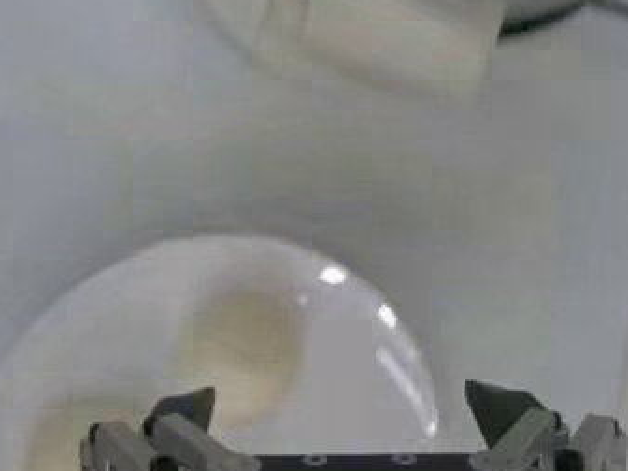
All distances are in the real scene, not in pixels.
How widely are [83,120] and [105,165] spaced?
31 mm

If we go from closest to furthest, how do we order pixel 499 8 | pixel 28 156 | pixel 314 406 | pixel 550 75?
1. pixel 499 8
2. pixel 28 156
3. pixel 314 406
4. pixel 550 75

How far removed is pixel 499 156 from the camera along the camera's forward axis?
0.48 m

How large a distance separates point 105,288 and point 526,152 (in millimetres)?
332

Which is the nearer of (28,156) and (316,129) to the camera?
(28,156)

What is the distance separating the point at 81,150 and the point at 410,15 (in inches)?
9.54

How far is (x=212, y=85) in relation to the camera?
421mm

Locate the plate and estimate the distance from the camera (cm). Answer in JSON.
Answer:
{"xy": [369, 352], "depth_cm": 44.0}

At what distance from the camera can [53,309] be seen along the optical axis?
0.38 meters

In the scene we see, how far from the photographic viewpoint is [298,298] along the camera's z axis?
0.42m

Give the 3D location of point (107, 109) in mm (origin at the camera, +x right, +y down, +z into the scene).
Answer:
(-134, -81, 402)

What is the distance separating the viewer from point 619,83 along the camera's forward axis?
514 millimetres

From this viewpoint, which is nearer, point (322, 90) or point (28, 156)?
point (28, 156)

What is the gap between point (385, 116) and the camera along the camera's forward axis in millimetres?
456

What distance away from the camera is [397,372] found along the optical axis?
0.44 meters

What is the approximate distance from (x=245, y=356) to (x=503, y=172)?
24.5cm

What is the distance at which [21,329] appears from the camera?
387mm

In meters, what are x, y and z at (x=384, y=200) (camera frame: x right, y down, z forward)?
(0.052, -0.025, 0.457)
